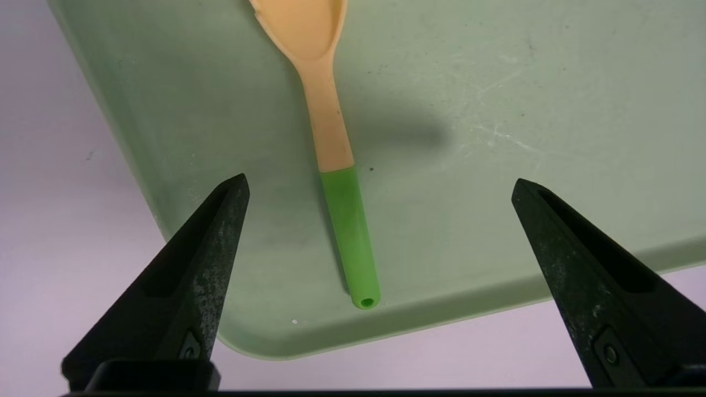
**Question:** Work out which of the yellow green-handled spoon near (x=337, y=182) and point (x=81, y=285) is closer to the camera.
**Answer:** the yellow green-handled spoon near (x=337, y=182)

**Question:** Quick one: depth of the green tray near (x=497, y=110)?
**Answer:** approximately 14.6 cm

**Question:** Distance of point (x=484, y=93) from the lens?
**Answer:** approximately 14.3 cm

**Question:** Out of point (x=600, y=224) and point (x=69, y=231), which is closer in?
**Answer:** point (x=69, y=231)

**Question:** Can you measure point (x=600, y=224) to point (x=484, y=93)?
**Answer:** approximately 9.7 cm

